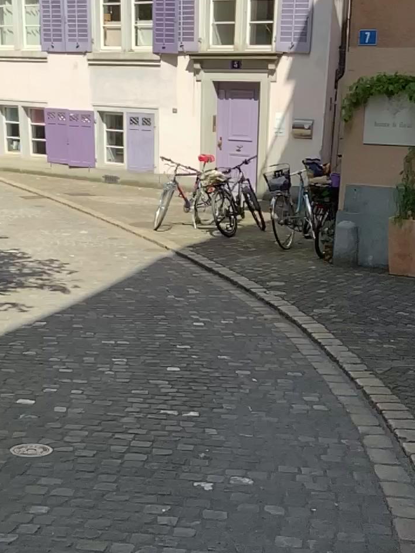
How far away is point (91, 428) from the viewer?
4.53 metres

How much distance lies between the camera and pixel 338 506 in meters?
3.61

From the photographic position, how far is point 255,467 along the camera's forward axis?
13.3 ft

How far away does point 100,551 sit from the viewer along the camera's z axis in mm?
3060

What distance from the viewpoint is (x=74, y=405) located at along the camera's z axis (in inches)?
193

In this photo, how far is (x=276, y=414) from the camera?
4952 millimetres
